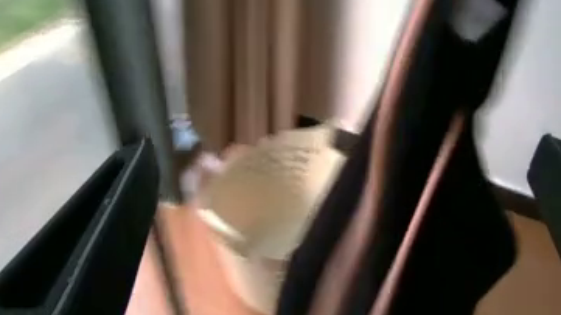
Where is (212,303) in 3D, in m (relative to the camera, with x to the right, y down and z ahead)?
(-0.185, 0.399, 1.363)

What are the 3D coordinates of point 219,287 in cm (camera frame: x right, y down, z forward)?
(-16.8, 36.6, 140.0)

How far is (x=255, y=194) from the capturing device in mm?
1263

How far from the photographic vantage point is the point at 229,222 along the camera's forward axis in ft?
3.966

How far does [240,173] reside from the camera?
123.2 cm

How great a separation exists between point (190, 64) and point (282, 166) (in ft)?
1.074

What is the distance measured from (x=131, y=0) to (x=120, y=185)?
2.738 feet

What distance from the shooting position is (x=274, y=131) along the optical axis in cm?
140.8

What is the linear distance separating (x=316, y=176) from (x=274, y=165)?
108mm

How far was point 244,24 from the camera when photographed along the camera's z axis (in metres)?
1.175

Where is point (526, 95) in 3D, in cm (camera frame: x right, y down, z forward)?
(65.9, -16.8, 129.7)

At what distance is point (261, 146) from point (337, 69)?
343 mm

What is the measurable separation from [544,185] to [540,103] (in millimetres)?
1288

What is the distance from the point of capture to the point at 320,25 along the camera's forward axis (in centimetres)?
135.4

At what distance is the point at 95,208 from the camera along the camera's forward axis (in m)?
0.141

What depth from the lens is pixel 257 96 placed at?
1298mm

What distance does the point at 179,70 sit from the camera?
120.8cm

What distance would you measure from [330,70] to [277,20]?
11.11 inches
